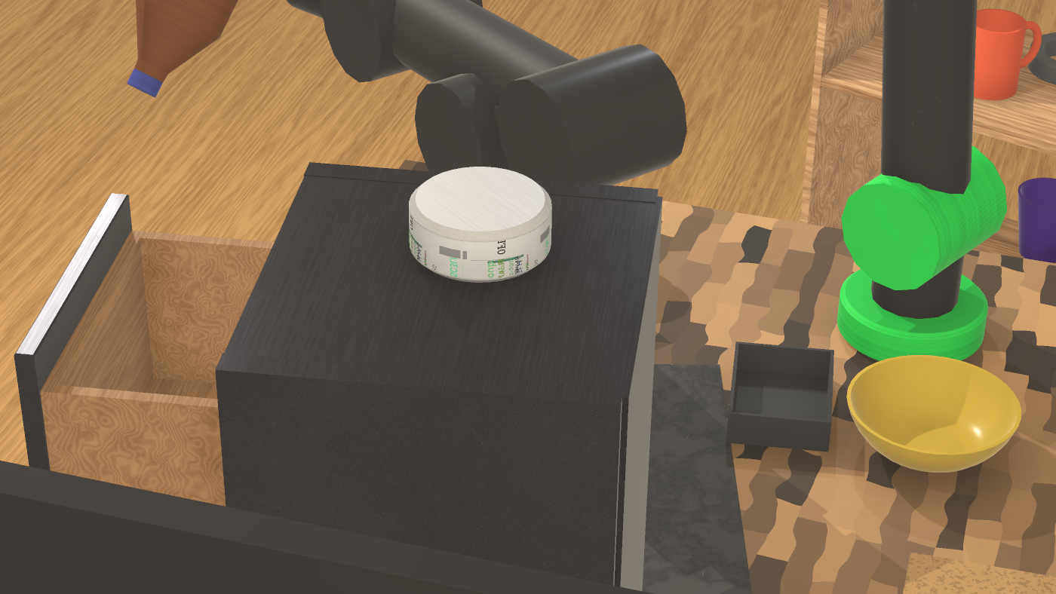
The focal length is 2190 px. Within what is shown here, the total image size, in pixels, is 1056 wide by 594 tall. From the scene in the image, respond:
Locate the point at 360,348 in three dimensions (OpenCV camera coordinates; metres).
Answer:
(-0.094, 0.029, 1.224)

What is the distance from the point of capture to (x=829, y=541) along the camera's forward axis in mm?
1613

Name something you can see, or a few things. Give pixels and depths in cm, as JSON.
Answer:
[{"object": "bowl", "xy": [933, 411], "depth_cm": 174.1}]

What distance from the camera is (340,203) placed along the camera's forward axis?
4.465 feet

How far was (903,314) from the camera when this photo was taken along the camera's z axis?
5.928 ft

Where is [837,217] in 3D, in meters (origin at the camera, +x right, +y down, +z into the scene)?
(0.400, -0.103, 2.832)

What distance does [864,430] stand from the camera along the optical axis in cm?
166.5

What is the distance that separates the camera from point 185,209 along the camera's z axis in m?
3.460

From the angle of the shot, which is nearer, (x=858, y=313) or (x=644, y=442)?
(x=644, y=442)

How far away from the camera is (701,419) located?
5.710 feet

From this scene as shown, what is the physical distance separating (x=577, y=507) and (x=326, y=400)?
15.2 cm

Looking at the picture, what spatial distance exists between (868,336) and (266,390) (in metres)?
0.734

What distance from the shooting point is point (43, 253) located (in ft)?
10.968

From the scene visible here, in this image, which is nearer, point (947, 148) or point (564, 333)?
point (564, 333)

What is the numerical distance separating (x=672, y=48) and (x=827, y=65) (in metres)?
1.335

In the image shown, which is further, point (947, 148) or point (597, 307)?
point (947, 148)

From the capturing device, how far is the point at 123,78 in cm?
384.2

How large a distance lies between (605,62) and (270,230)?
1.846m
